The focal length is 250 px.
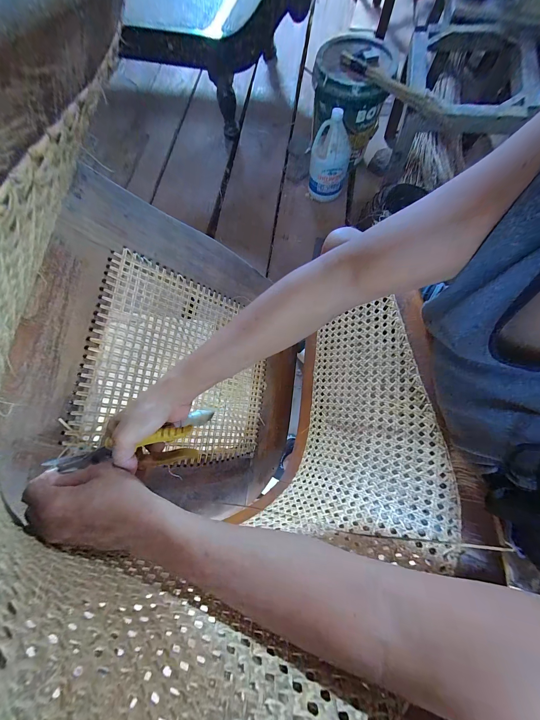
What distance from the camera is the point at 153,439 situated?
0.991 ft

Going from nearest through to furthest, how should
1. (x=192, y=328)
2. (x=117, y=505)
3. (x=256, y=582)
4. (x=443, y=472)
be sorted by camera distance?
(x=256, y=582), (x=117, y=505), (x=443, y=472), (x=192, y=328)

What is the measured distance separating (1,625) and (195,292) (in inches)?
17.31

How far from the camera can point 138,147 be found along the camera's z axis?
1.354 meters

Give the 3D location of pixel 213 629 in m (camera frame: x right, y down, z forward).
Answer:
(-0.047, 0.226, 0.210)

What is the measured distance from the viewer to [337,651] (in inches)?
7.31

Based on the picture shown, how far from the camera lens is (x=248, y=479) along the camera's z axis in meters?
0.532

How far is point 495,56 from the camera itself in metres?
1.002

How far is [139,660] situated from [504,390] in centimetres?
37.2

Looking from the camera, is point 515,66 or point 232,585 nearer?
point 232,585

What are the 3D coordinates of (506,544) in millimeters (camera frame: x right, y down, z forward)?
(286, 223, 305)

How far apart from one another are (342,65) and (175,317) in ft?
3.488

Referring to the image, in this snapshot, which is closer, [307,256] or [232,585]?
[232,585]

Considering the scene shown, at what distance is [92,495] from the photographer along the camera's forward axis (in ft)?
0.804

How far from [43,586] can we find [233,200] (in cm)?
141.2

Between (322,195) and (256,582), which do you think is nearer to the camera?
(256,582)

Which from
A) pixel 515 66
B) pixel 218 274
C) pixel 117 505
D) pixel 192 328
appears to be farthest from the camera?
pixel 515 66

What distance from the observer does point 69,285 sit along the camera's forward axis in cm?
34.3

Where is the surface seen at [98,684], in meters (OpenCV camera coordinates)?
(-0.091, 0.171, 0.133)

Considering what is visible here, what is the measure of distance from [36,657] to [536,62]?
1.618 m

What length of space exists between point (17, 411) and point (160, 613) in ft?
0.885

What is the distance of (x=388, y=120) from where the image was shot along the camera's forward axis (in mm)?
990

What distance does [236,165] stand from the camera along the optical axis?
1.170m
